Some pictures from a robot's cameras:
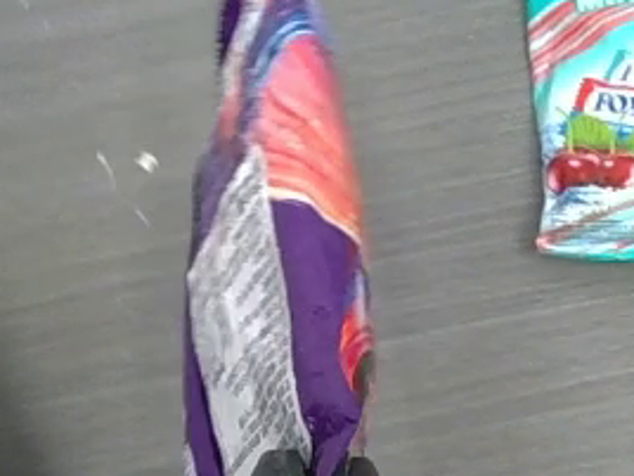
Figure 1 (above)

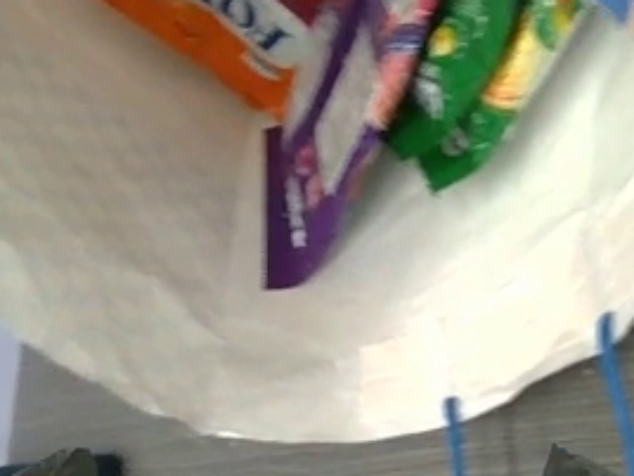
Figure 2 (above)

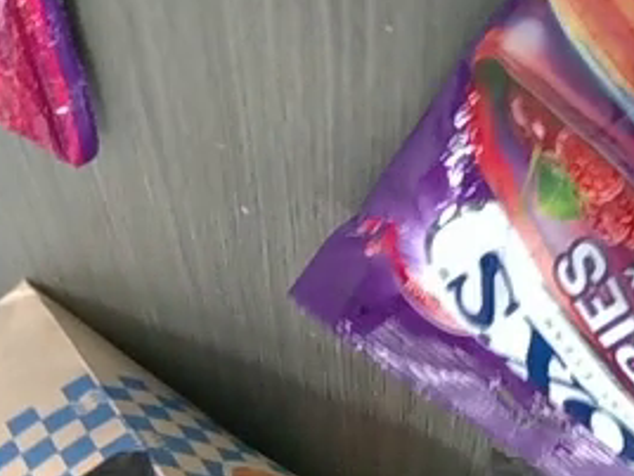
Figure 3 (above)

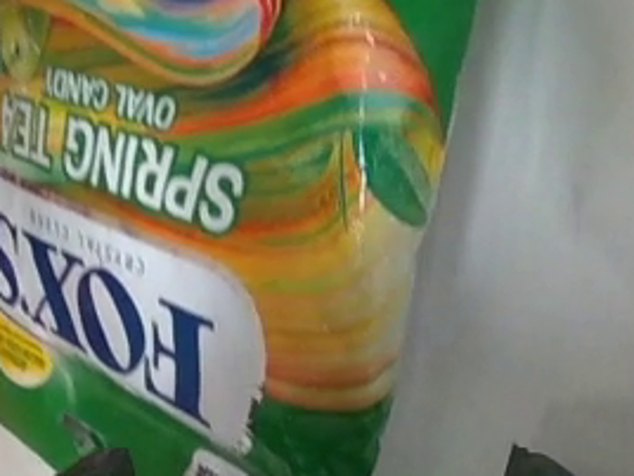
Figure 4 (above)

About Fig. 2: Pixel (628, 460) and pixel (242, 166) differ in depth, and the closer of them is pixel (628, 460).
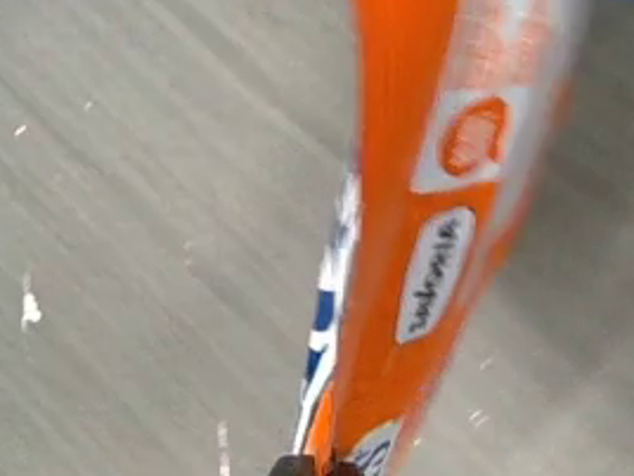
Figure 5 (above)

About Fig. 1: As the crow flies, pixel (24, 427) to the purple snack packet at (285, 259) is 248 mm.
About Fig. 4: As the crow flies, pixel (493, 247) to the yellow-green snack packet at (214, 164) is 49 mm.
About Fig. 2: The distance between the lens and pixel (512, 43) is 377 mm.
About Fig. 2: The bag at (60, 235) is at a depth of 377 mm.
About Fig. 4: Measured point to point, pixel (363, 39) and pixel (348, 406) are 55 mm apart.
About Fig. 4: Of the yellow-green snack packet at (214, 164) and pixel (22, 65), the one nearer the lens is the yellow-green snack packet at (214, 164).
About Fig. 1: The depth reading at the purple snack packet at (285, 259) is 145 mm.
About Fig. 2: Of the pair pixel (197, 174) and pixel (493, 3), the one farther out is pixel (197, 174).
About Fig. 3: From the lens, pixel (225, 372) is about 358 mm away.
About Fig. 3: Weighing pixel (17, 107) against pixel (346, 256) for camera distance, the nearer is pixel (346, 256).
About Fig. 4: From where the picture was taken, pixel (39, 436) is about 202 mm away.
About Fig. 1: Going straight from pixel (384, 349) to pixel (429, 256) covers 42 mm.
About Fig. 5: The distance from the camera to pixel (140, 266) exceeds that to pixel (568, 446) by 71 mm.
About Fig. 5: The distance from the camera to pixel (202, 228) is 335 mm.
